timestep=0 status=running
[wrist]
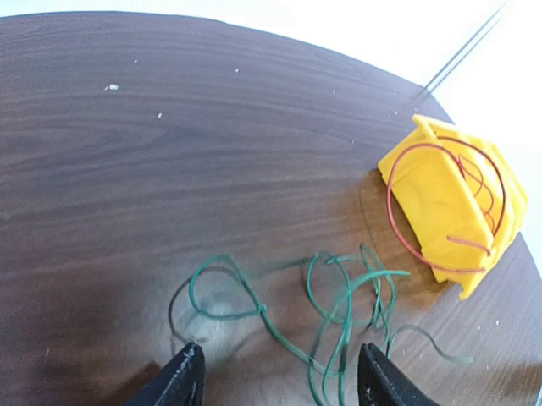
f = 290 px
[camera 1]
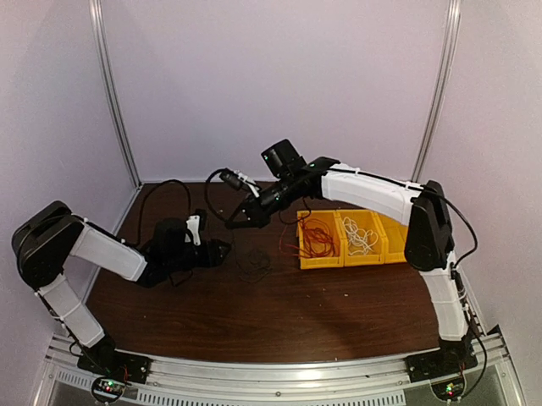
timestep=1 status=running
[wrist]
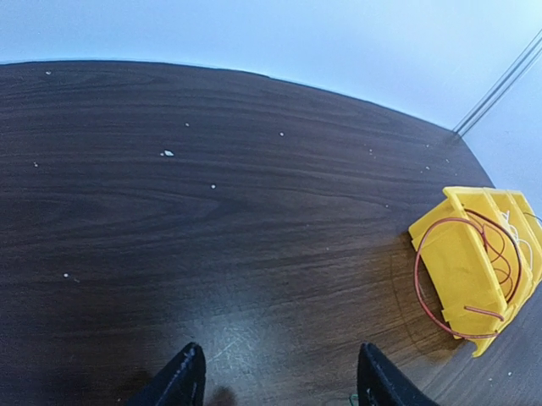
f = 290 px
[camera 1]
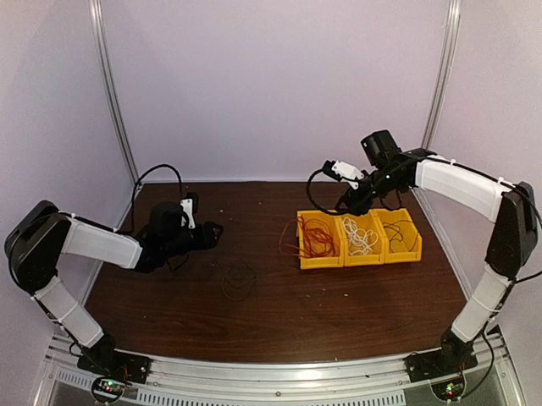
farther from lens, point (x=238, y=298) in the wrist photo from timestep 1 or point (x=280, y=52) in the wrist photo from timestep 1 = point (x=280, y=52) in the wrist photo from timestep 1
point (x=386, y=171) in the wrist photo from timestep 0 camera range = 11.5 in
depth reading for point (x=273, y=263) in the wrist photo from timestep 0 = 7.4 in
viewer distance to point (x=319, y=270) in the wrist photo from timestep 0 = 7.9 in
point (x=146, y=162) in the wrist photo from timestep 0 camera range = 7.2 in
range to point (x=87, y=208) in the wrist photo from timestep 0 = 5.8 in
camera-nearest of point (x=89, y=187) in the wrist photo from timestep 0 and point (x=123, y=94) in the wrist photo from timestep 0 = point (x=89, y=187) in the wrist photo from timestep 0
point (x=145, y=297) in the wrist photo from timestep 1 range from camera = 6.8 in
